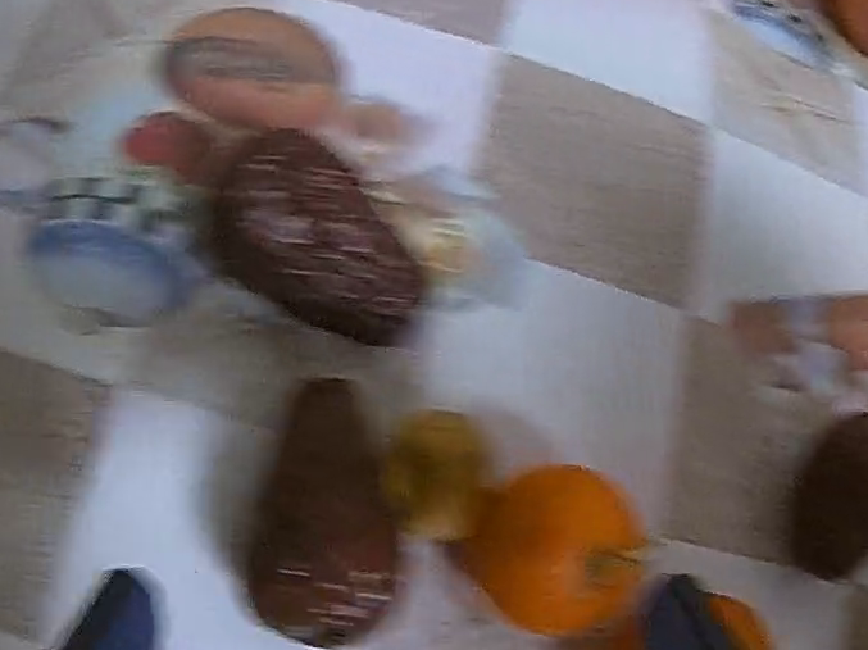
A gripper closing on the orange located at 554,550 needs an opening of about 34 mm.
